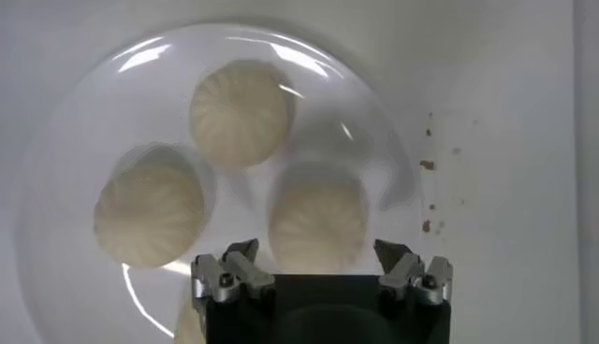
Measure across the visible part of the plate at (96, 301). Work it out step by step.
True size ≈ 32.4 cm
Edges: (15, 237), (392, 112)
Apparent size = √((392 - 15)² + (237 - 112)²) = 397 px
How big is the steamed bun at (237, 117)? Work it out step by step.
True size ≈ 7.9 cm
Edges: (225, 67), (250, 164)
Apparent size = √((250 - 225)² + (164 - 67)²) = 100 px
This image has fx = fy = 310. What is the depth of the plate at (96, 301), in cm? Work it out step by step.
Distance = focal length · true size / apparent size = 310 · 32.4 / 397 = 25.3 cm
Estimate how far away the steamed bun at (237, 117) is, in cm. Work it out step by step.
Distance = focal length · true size / apparent size = 310 · 7.9 / 100 = 24.5 cm
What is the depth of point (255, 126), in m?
0.24
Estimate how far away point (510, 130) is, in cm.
27.8
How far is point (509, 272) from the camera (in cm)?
27.4
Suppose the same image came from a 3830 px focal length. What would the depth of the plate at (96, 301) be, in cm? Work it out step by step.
Distance = focal length · true size / apparent size = 3830 · 32.4 / 397 = 312.6 cm
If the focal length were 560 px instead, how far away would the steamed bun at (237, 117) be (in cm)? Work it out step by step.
Distance = focal length · true size / apparent size = 560 · 7.9 / 100 = 44.2 cm
